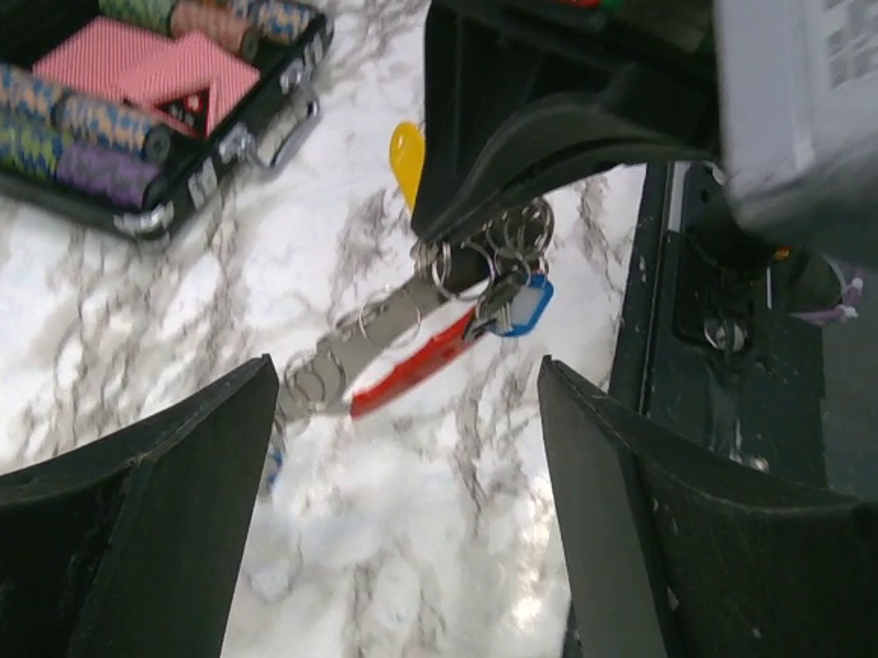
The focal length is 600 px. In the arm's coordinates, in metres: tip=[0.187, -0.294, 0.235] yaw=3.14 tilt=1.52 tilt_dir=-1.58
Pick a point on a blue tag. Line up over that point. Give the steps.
Blue tag: pixel (534, 297)
Going straight down, the gripper lands at: (379, 576)
Offset right in the picture ≈ 0.053 m
Offset up in the picture ≈ 0.070 m
Picture right, in the arm's axes = (cos(yaw), sin(yaw)) = (cos(3.14), sin(3.14)) = (-1.000, 0.002)
Picture up, in the arm's axes = (-sin(yaw), cos(yaw)) = (-0.002, -1.000)
Move = offset right × picture right + offset up × picture up = 0.053 × (-1.000, 0.002) + 0.070 × (-0.002, -1.000) = (-0.053, -0.070) m
Goal = tip + move = (0.187, -0.294) + (-0.053, -0.070) = (0.134, -0.364) m
Distance to move = √((-0.053)² + (-0.070)²) = 0.088 m
Already lined up (within 0.02 m)? 0.088 ≥ 0.02, so no
